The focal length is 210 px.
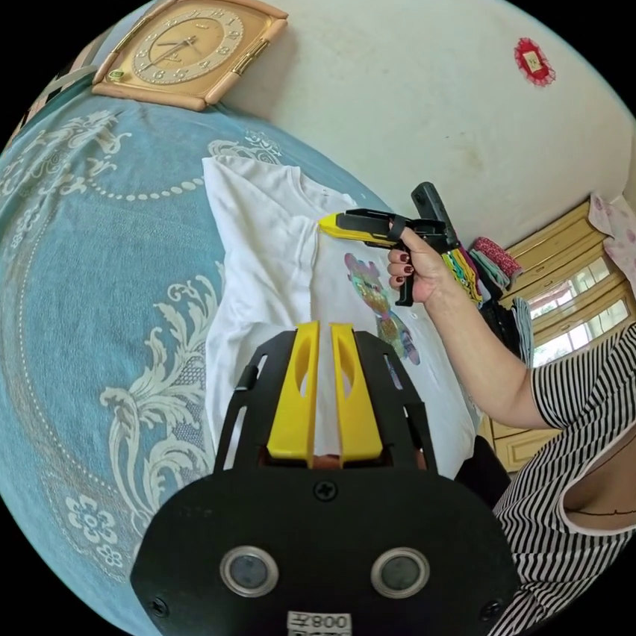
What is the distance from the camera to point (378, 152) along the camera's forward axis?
0.793 m

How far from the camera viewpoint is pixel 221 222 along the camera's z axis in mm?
283

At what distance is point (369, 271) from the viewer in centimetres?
58.1

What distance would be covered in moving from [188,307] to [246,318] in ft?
0.236

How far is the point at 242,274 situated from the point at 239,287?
1.9 cm

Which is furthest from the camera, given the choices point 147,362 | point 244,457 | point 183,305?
point 183,305

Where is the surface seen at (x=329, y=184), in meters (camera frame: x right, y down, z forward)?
(0.034, -0.440, 0.617)

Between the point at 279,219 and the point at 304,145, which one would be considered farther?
the point at 304,145

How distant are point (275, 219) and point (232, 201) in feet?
0.303

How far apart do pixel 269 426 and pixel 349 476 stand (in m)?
0.033

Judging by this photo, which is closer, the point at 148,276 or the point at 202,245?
the point at 148,276

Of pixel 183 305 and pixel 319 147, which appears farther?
pixel 319 147

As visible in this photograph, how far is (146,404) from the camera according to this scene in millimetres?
152

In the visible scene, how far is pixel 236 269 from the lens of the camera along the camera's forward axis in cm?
27.1

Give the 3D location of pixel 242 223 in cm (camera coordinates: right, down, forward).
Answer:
(-11.9, -15.0, 30.5)

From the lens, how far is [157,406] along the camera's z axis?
6.22 inches

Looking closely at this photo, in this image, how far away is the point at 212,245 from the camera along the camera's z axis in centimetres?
27.3

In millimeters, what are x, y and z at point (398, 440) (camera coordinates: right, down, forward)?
(27, 41, 60)

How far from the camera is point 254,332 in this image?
259mm

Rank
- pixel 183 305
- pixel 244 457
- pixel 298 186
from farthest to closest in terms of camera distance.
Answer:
pixel 298 186
pixel 183 305
pixel 244 457

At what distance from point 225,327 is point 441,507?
251 mm

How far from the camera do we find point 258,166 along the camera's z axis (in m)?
0.407

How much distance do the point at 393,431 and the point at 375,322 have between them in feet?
1.493
